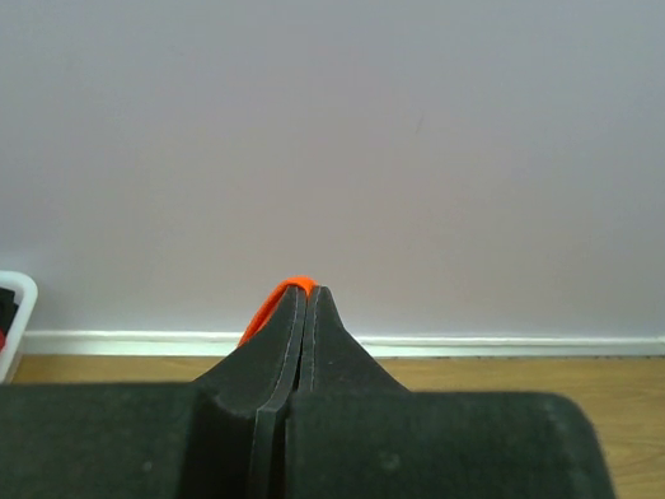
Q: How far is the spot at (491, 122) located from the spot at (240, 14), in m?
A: Best guess: 0.254 meters.
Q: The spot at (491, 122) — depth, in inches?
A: 18.9 inches or so.
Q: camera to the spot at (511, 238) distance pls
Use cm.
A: 59.5 centimeters or so.
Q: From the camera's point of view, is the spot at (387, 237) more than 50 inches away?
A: no
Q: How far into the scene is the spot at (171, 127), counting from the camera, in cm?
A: It's 45.4 centimeters away.
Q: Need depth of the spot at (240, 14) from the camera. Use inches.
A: It's 15.4 inches away.
